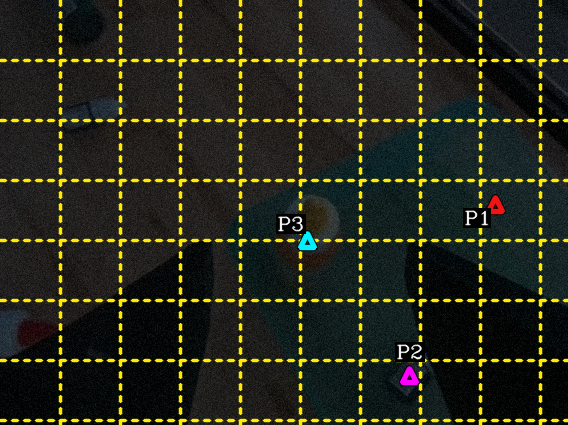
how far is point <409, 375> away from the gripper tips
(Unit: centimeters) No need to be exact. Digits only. 20
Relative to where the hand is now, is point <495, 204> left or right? right
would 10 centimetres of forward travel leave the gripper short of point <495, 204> yes
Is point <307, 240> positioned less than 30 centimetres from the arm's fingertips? yes
